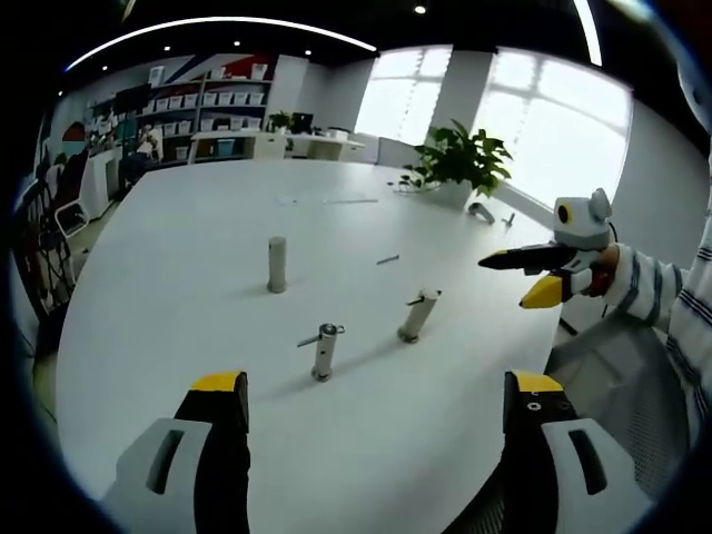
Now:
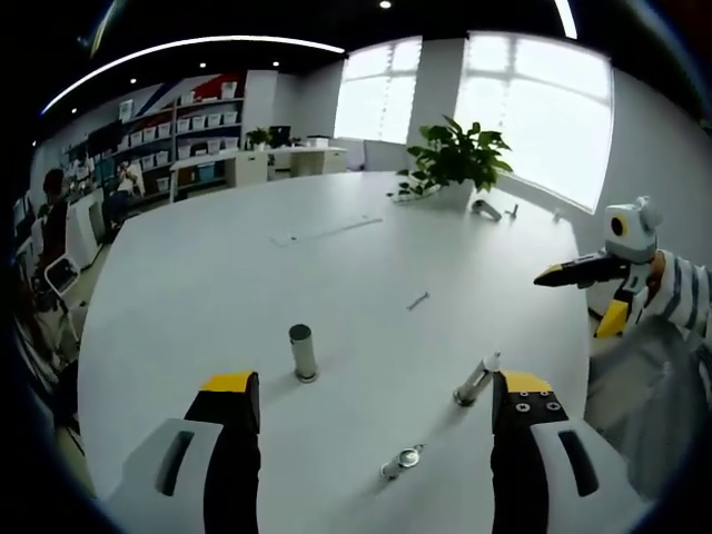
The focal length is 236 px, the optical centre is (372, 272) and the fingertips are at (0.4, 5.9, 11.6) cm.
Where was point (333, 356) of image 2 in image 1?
[303, 279]
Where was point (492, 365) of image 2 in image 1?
[430, 295]
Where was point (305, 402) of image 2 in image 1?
[269, 306]
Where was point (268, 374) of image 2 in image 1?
[245, 283]
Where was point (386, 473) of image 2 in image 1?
[315, 372]
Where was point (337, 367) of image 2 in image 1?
[305, 288]
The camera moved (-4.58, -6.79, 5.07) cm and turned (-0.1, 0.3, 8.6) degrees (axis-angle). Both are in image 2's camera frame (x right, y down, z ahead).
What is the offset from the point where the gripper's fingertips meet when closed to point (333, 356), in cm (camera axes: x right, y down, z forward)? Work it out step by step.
In image 1: (303, 279)
Lens distortion: small
Corrected for the turn = (303, 279) rotated by (0.1, -0.3, -8.6) degrees = (303, 289)
Shift in y = 289 − 356 = -67 px
Pixels from centre = 289 − 272 = 17 px
Depth = (focal length × move down − pixels from centre × move ahead) / shift = (236 × (-6.79) − 17 × 5.07) / (-67) = (-1602.44 − 86.19) / (-67) = -1688.63 / (-67) = 25.2 cm
Right of the camera ≈ -4.4 cm
Down from the camera ≈ 9.5 cm
From the fingertips = (right, down, depth) − fingertips = (-4.4, 9.5, 25.2) − (0.4, 5.9, 11.6) = (-4.8, 3.6, 13.6) cm
Is that point where the fingertips would close? no
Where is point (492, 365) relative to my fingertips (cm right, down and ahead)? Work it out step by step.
In image 1: (430, 295)
Lens distortion: too large to triangulate
Depth by eye ≈ 17.3 cm
Right of the camera ≈ 10.3 cm
Down from the camera ≈ 8.0 cm
From the fingertips = (right, down, depth) − fingertips = (10.3, 8.0, 17.3) − (0.4, 5.9, 11.6) = (9.9, 2.1, 5.7) cm
Is that point where the fingertips would close? no
